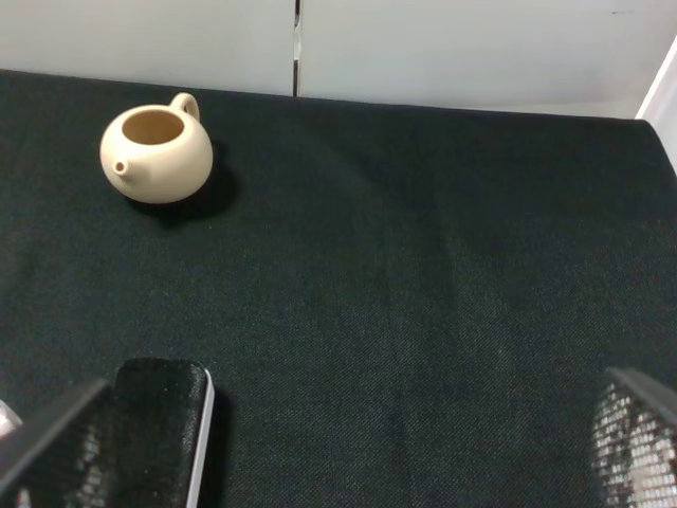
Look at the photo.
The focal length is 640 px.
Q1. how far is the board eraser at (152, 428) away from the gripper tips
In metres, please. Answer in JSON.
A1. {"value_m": 0.276}

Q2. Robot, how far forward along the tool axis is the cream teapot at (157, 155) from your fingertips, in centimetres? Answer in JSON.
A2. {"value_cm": 37.9}

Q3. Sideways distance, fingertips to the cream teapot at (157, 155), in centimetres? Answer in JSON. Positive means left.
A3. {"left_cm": 12.8}

